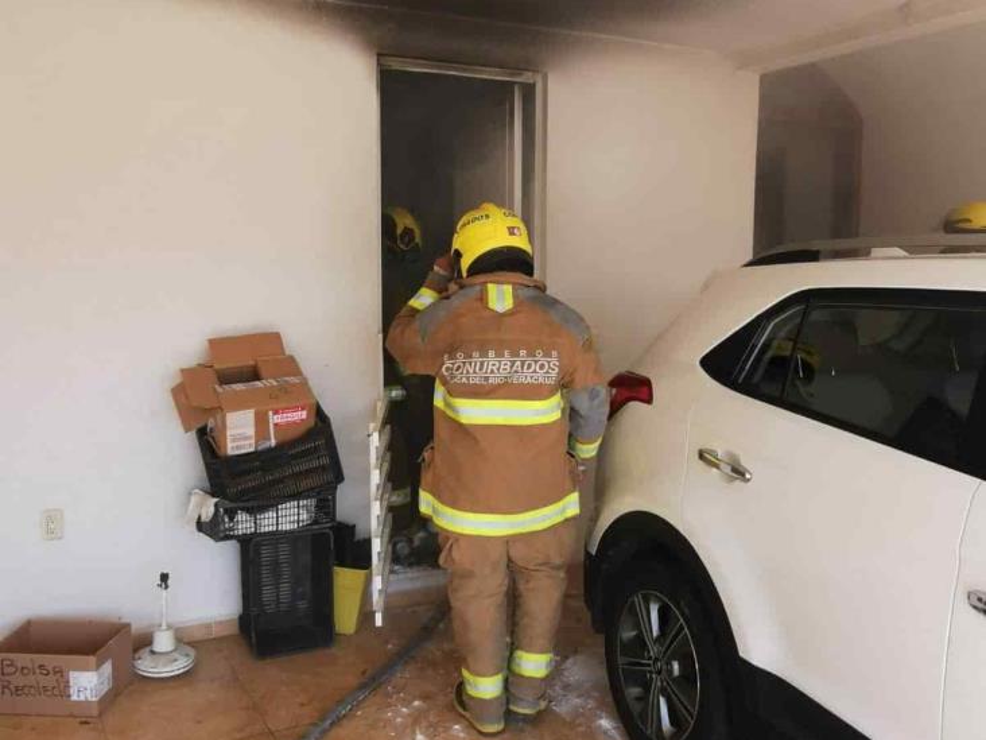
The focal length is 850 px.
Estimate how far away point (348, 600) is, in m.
3.47
